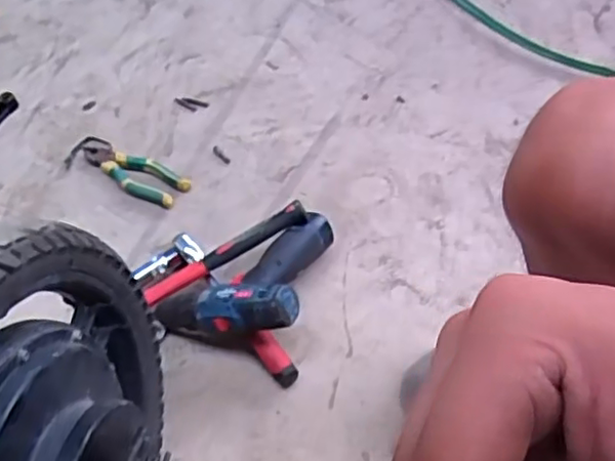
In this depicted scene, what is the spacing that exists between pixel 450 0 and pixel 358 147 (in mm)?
384

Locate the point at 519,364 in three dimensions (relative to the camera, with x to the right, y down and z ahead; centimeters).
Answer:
(4.4, 2.8, 13.6)

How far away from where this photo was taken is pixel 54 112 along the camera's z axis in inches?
41.94

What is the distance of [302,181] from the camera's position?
35.64 inches

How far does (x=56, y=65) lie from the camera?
1.144 metres

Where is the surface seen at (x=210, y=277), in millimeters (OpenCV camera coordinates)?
(-118, 57, 796)

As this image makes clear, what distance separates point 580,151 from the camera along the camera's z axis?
29.7 centimetres

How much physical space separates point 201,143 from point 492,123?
0.430 metres

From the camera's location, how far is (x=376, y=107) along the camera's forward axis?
39.32 inches

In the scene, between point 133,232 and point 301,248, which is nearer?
point 301,248

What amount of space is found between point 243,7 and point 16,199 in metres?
0.522

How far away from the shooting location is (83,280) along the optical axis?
51.8 centimetres

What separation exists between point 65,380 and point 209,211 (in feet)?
1.441

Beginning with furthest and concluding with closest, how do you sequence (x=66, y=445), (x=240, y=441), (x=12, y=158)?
(x=12, y=158), (x=240, y=441), (x=66, y=445)

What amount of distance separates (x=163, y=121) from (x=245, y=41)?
21.5 centimetres

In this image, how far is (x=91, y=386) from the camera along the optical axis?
514 mm

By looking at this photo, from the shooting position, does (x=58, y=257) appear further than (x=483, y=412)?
Yes

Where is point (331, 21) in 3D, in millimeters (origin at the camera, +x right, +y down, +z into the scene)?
(42, -367, 1148)

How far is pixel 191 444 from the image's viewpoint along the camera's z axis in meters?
0.699

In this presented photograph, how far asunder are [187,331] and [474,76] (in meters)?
0.590

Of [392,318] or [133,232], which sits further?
[133,232]

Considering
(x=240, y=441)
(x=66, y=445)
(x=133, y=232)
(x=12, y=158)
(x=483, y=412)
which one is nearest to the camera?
(x=483, y=412)

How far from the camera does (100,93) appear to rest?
1.079 meters
